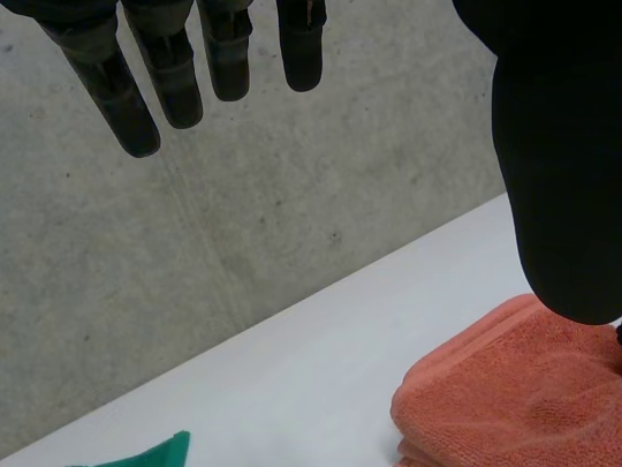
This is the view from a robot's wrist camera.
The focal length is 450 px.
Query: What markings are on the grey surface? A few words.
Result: Small dark specks and mottling
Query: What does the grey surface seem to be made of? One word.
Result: Concrete
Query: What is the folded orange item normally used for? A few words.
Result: Drying or wiping things
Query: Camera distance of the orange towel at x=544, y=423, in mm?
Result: approximately 272mm
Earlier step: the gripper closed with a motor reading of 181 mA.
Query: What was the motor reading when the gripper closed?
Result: The motor reading was 181 mA.
